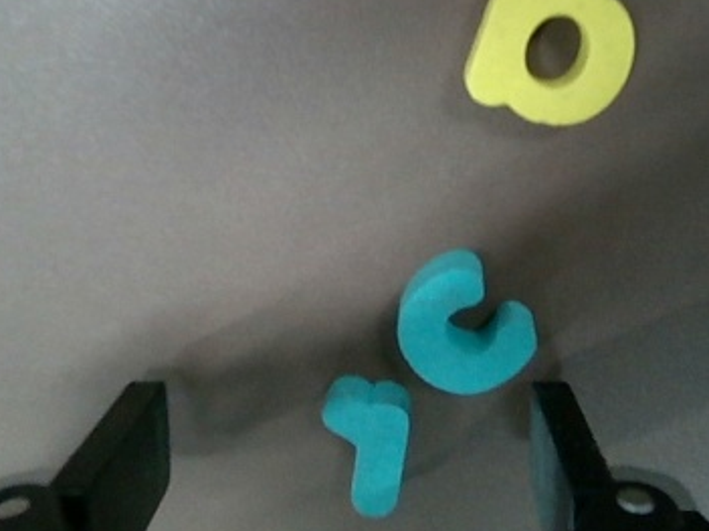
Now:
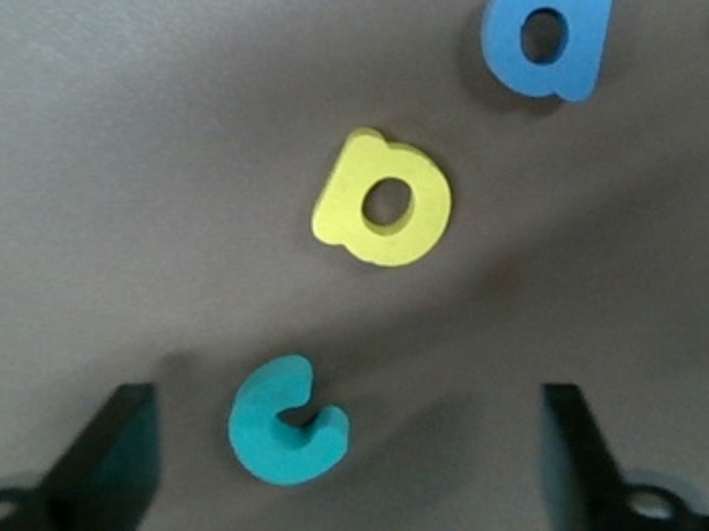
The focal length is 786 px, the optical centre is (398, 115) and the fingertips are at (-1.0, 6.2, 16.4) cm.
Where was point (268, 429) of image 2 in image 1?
[442, 334]
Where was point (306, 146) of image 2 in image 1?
out of view
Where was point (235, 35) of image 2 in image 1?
out of view
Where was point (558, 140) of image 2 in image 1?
out of view
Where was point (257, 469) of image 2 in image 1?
[434, 378]
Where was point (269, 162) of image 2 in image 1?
[406, 17]
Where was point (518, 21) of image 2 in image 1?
out of view
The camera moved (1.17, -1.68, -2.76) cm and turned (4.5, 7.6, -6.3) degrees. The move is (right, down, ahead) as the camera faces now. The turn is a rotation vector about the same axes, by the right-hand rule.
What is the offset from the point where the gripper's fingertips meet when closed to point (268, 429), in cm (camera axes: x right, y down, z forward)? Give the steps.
In image 1: (442, 334)
Lens distortion: small
Without the rotation = (442, 334) rotated by (-4.5, -7.6, 6.3) degrees = (309, 401)
Parallax in x = 309 - 268 = 41 px
Pixels from centre = 309 - 398 = -89 px
Depth = (focal length * move right - pixels from centre * move ahead) / parallax = (786 * 1.17 - (-89) * (-2.76)) / 41 = (919.62 - 245.64) / 41 = 673.98 / 41 = 16.4 cm
Right of the camera = (x - centre x) * depth / focal length = (268 - 398) * 16.4 / 786 = -2.7 cm
Down from the camera = (y - centre y) * depth / focal length = (429 - 115) * 16.4 / 786 = 6.6 cm
Offset = (right, down, depth) - fingertips = (-2.7, 6.6, 16.4) - (-1.0, 6.2, 16.4) = (-1.7, 0.4, 0.0) cm
Is that point where the fingertips would close? yes
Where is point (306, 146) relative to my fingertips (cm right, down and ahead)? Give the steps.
In image 1: out of view, so can't triangulate
Estimated depth ~ 16.4 cm
Right of the camera = (x - centre x) * depth / focal length = (306 - 398) * 16.4 / 786 = -1.9 cm
Down from the camera = (y - centre y) * depth / focal length = (146 - 115) * 16.4 / 786 = 0.6 cm
Offset = (right, down, depth) - fingertips = (-1.9, 0.6, 16.4) - (-1.0, 6.2, 16.4) = (-0.9, -5.6, 0.0) cm
Is that point where the fingertips would close? no
